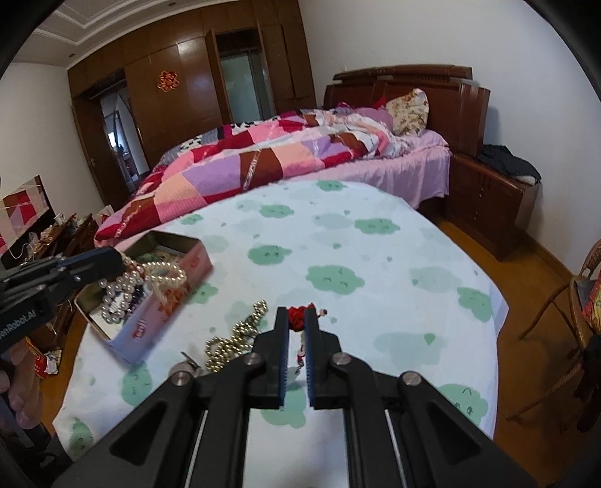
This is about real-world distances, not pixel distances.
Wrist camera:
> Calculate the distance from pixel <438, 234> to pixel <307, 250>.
approximately 20.1 centimeters
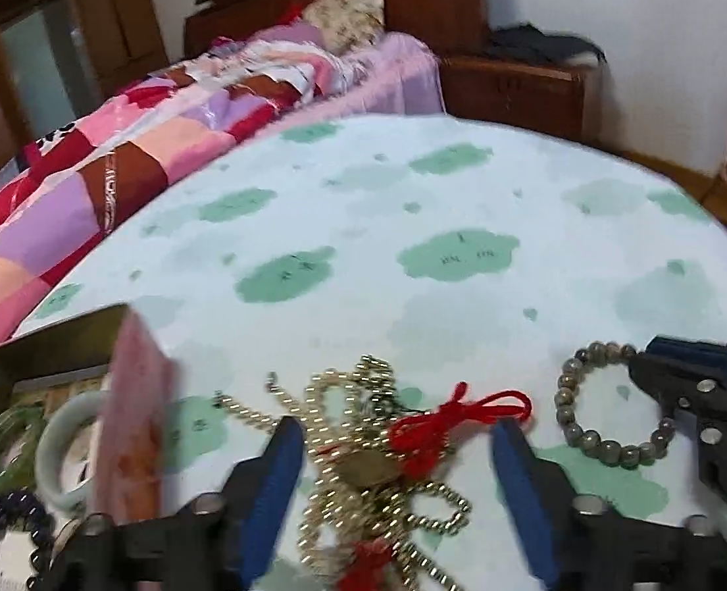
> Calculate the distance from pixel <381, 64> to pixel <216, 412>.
approximately 138.5 centimeters
